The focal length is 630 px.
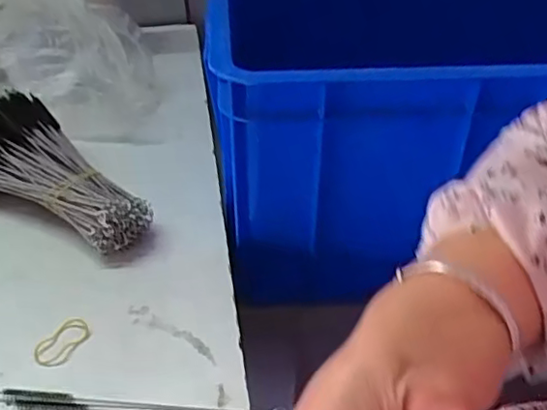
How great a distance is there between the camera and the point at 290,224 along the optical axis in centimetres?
53.9

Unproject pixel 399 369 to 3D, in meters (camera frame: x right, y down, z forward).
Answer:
(0.048, 0.063, 0.241)

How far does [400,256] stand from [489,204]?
0.273 meters

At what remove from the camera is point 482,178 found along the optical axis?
0.339m

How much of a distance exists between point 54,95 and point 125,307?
28.1 centimetres

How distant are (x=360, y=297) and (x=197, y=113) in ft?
0.955

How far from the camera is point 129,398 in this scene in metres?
0.417

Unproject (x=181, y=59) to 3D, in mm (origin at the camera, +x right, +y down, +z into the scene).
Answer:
(-120, -189, 808)

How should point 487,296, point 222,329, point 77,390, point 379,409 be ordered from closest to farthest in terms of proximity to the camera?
1. point 379,409
2. point 487,296
3. point 77,390
4. point 222,329

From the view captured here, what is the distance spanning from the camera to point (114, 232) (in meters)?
0.510

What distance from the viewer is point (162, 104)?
0.712m

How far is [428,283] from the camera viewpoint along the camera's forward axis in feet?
0.903

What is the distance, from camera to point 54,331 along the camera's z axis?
461 millimetres

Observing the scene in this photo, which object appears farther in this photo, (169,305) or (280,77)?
(169,305)

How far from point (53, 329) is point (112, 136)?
0.254 meters

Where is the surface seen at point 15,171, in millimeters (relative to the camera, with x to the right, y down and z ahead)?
(-232, -30, 551)

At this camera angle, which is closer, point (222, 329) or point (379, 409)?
point (379, 409)

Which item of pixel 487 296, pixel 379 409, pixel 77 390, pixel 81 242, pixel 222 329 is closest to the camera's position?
pixel 379 409

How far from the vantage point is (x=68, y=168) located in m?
0.544

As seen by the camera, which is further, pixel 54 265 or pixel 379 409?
pixel 54 265

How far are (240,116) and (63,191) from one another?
0.176m

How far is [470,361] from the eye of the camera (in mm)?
253

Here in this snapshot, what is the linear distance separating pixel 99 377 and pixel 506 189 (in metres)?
0.291
